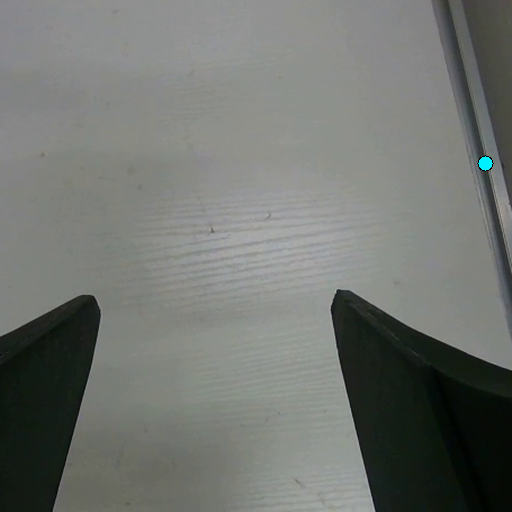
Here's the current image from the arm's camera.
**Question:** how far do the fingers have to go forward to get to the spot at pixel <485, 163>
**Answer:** 16.8 centimeters

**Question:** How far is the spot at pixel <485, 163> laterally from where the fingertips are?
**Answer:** Right 19.1 centimeters

